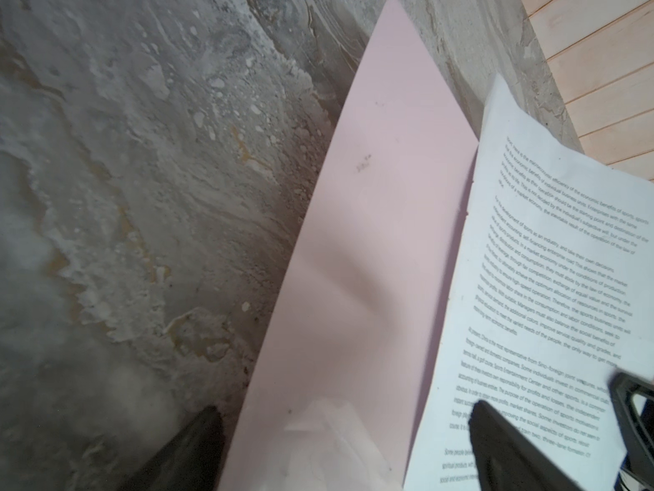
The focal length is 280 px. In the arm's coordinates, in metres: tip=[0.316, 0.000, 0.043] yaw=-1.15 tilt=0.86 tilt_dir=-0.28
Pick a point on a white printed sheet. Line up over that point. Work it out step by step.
White printed sheet: at (560, 304)
Going straight down, the gripper lands at: (296, 396)
Gap right in the picture ≈ 0.184 m
Gap up in the picture ≈ 0.036 m
Picture right, in the arm's axes = (cos(yaw), sin(yaw)) = (cos(-1.15), sin(-1.15)) = (0.408, -0.913)
Picture up, in the arm's axes = (-sin(yaw), cos(yaw)) = (0.913, 0.408)
Move = gap right × picture right + gap up × picture up = 0.184 × (0.408, -0.913) + 0.036 × (0.913, 0.408) = (0.108, -0.153) m
Target = tip + move = (0.316, 0.000) + (0.108, -0.153) = (0.424, -0.153) m
Length of the move = √(0.108² + (-0.153)²) = 0.187 m
Already lined up (within 0.02 m)? 0.187 ≥ 0.02, so no
